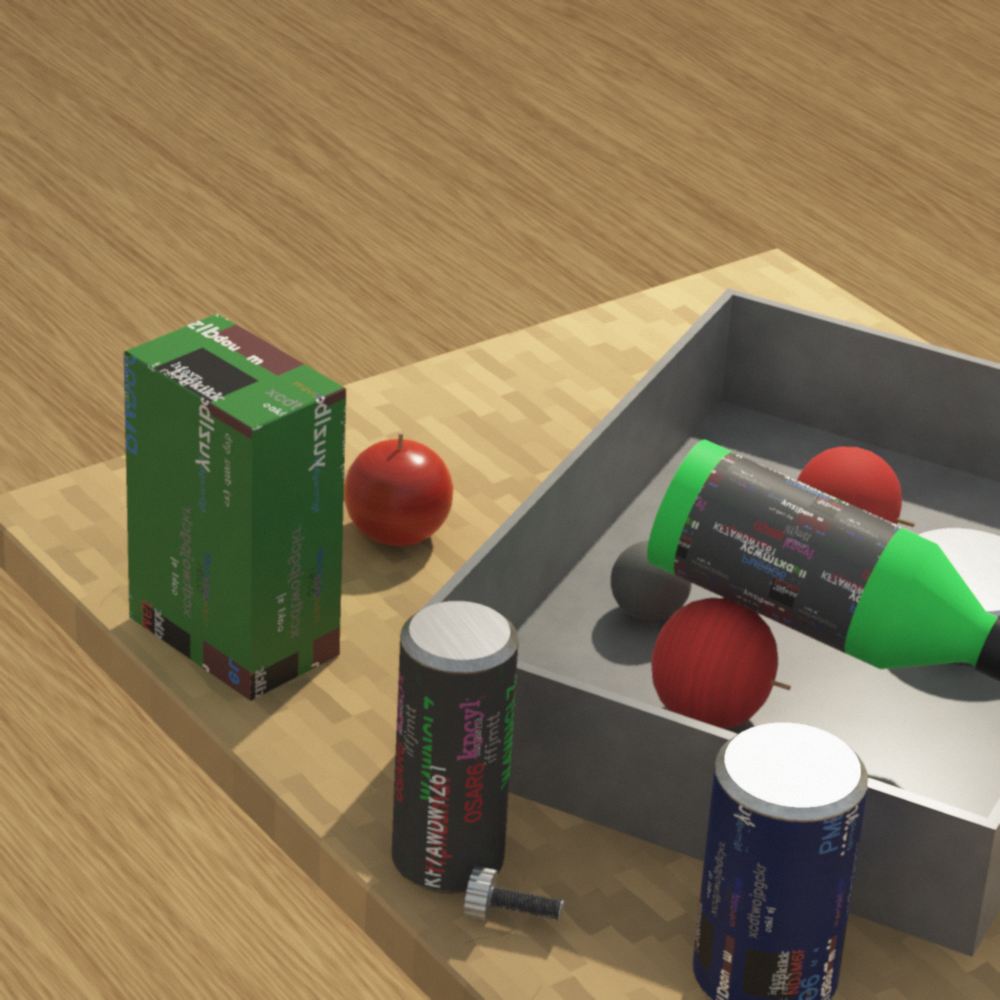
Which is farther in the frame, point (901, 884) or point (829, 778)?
point (901, 884)

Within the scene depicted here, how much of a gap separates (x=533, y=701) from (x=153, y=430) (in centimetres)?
23.6

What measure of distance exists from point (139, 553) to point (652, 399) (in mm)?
309

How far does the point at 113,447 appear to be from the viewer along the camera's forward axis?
3.062m

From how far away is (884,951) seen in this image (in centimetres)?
135.8

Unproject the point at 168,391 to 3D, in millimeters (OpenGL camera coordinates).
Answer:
(-162, 53, -1445)

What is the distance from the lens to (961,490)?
169.0 cm

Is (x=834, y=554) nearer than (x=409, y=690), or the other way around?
(x=409, y=690)

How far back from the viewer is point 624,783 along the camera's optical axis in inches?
55.31

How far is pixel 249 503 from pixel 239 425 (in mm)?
41

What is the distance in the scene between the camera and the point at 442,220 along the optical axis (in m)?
3.525

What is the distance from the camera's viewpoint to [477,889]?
1.348 meters

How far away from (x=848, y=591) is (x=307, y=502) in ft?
0.879

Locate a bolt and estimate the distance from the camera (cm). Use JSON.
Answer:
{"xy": [502, 898], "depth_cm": 135.4}

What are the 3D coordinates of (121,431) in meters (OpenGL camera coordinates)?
(-0.395, 0.071, -3.089)

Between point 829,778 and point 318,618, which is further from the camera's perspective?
point 318,618

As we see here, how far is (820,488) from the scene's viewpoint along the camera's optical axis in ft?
5.209

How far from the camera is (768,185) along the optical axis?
3.646 metres
